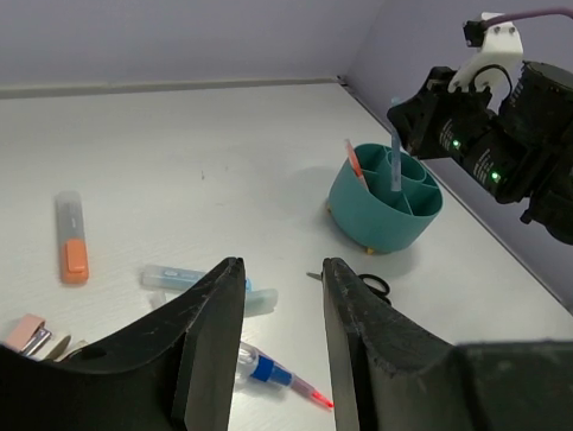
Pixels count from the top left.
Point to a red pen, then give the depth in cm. (352, 159), 61.3cm
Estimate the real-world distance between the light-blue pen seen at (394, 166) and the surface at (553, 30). 39.4cm
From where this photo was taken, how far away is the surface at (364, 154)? 68.0cm
